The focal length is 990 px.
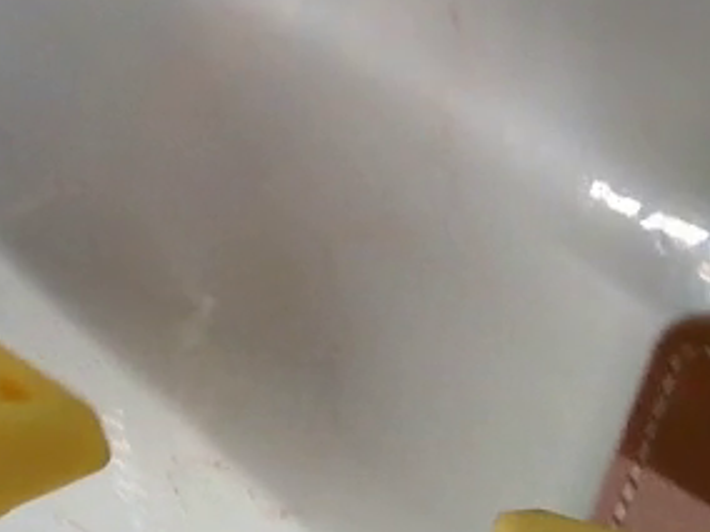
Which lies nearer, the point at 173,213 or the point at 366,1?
the point at 366,1

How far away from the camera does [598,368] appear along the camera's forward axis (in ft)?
0.403

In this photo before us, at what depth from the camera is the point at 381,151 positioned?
0.430ft

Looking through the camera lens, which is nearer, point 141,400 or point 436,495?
point 436,495

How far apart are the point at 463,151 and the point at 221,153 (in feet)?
0.144

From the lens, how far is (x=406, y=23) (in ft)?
0.399

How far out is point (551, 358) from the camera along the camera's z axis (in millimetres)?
126

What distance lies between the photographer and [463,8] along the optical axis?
11.6cm

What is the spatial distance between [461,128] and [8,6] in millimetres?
98

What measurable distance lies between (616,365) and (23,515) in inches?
7.01

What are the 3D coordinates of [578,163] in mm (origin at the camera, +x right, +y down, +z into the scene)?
(25, -12, 114)

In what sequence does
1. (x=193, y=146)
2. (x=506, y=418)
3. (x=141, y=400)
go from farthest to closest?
(x=141, y=400)
(x=193, y=146)
(x=506, y=418)

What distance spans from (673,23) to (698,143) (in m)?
0.013

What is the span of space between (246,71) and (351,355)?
4.5 centimetres

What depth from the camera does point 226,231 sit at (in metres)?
0.157

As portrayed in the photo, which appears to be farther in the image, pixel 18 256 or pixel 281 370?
pixel 18 256

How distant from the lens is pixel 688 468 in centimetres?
11.6

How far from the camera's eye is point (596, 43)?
0.108 m

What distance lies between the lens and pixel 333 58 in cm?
13.1

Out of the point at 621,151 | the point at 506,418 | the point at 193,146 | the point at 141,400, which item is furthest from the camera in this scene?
the point at 141,400

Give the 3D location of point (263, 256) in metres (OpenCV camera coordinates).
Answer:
(-0.014, -0.002, 0.153)

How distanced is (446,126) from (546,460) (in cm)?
4.5

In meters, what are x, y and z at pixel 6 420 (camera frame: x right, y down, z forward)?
(-0.051, 0.023, 0.140)
